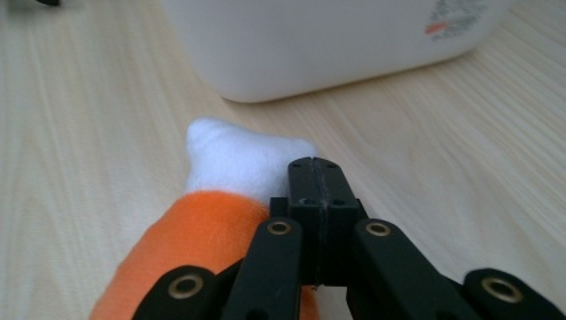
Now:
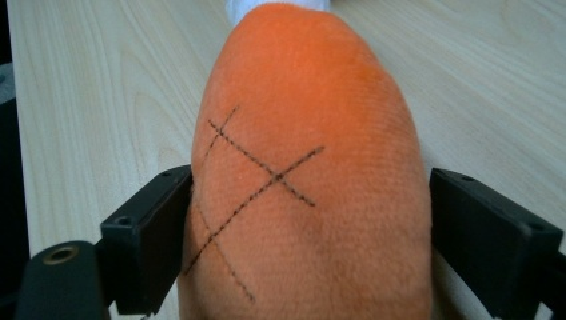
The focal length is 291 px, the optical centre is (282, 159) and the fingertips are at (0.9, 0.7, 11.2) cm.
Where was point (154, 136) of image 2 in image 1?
[35, 262]
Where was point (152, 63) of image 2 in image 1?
[54, 161]
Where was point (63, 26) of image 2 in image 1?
out of view
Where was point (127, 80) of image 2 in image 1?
[21, 179]
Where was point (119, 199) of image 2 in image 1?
out of view
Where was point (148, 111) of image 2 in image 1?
[36, 225]
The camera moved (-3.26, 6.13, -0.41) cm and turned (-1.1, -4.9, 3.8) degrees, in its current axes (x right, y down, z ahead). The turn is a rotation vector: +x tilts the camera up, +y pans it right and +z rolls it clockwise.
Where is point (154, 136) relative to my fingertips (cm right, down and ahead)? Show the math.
Match in image 1: (35, 262)
Lens distortion: small
Without the rotation = (35, 262) rotated by (1.1, 4.9, -3.8) degrees = (83, 264)
Disparity in y = 264 − 136 = 128 px
Pixels from centre = 264 − 159 = 105 px
Depth = (focal length × move down − pixels from centre × move ahead) ÷ disparity = (291 × 6.13 − 105 × (-0.41)) ÷ 128 = (1783.83 − (-43.05)) ÷ 128 = 1826.88 ÷ 128 = 14.3 cm
Right of the camera = (x − centre x) × depth ÷ focal length = (154 − 282) × 14.3 ÷ 291 = -6.3 cm
Down from the camera = (y − centre y) × depth ÷ focal length = (136 − 159) × 14.3 ÷ 291 = -1.1 cm
From the fingertips = (right, down, depth) − fingertips = (-6.3, -1.1, 14.3) − (0.9, 0.7, 11.2) = (-7.2, -1.8, 3.1) cm
Would closing now pinch that exact spot? no
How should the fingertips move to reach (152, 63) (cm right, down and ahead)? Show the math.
Match in image 1: (54, 161)
Lens distortion: small
Without the rotation = (54, 161) rotated by (1.1, 4.9, -3.8) degrees = (92, 169)
Disparity in y = 169 − 63 = 106 px
Pixels from centre = 169 − 159 = 10 px
Depth = (focal length × move down − pixels from centre × move ahead) ÷ disparity = (291 × 6.13 − 10 × (-0.41)) ÷ 106 = (1783.83 − (-4.1)) ÷ 106 = 1787.93 ÷ 106 = 16.9 cm
Right of the camera = (x − centre x) × depth ÷ focal length = (152 − 282) × 16.9 ÷ 291 = -7.5 cm
Down from the camera = (y − centre y) × depth ÷ focal length = (63 − 159) × 16.9 ÷ 291 = -5.6 cm
From the fingertips = (right, down, depth) − fingertips = (-7.5, -5.6, 16.9) − (0.9, 0.7, 11.2) = (-8.4, -6.3, 5.7) cm
Would closing now pinch that exact spot? no
